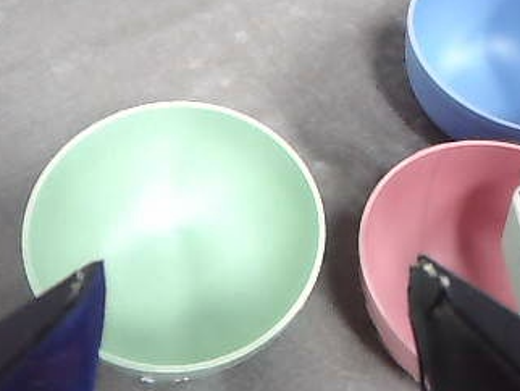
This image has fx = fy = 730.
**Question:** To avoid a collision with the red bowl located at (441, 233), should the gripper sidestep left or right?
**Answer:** Left.

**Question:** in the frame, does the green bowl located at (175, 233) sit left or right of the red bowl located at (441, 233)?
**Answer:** Left.

